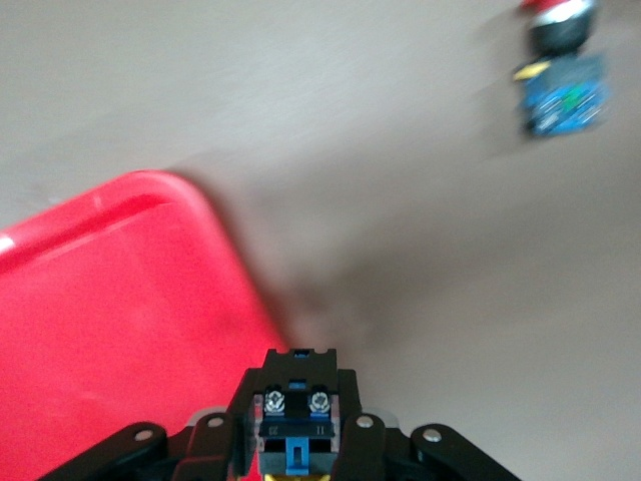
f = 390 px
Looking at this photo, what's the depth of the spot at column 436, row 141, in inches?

9.9

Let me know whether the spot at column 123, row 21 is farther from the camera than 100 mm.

yes

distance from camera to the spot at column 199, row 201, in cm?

23.6

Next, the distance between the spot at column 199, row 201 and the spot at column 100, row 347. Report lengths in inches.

5.8

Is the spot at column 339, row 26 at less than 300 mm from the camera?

yes

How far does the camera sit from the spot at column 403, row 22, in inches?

9.1

